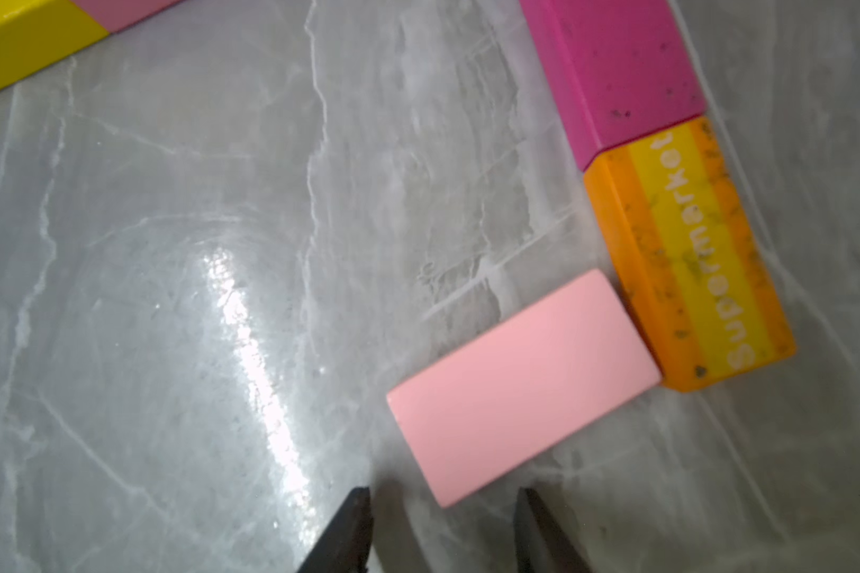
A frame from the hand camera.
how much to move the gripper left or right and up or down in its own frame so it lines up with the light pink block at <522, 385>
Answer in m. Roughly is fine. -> Right 0.02 m and up 0.03 m.
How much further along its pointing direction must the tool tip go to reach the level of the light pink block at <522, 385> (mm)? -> 6 mm.
